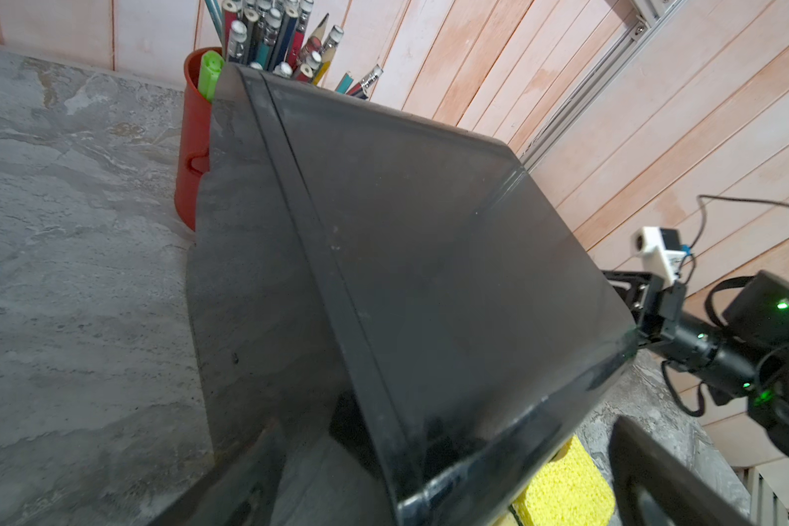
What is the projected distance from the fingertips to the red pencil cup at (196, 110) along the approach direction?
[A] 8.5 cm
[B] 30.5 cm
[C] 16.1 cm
[C] 16.1 cm
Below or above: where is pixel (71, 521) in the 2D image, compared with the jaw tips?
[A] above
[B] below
[B] below
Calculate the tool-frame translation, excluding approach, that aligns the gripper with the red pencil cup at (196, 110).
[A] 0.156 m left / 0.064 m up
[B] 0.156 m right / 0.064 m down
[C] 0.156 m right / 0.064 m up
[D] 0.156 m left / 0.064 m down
[A] 0.156 m left / 0.064 m up
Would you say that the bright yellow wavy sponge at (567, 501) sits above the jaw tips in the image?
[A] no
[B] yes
[A] no
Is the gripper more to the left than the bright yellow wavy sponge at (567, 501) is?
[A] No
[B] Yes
[B] Yes
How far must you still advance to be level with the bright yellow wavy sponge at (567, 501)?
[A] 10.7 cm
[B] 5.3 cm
[A] 10.7 cm
